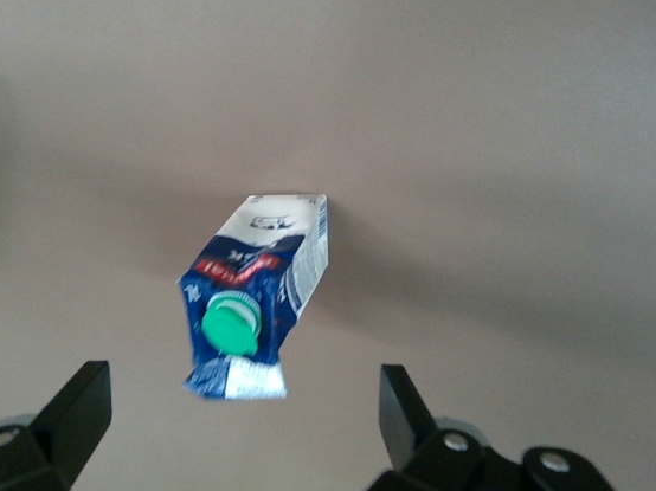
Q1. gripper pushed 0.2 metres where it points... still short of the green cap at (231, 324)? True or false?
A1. false

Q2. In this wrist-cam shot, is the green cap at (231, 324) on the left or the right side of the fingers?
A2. The green cap at (231, 324)? left.

